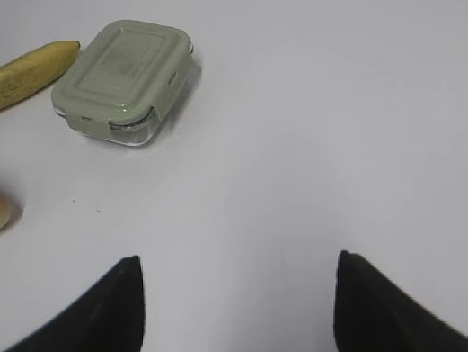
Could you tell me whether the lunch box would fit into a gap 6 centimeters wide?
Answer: nope
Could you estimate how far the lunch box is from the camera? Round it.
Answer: approx. 42 centimeters
